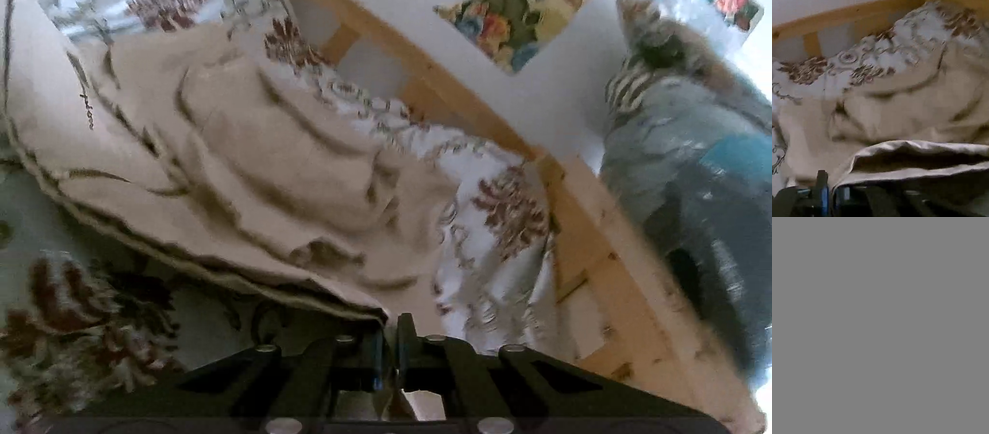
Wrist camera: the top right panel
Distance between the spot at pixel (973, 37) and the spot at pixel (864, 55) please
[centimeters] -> 34.7 cm
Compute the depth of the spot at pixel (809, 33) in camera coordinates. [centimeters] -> 72.7 cm
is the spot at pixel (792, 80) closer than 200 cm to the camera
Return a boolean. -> True
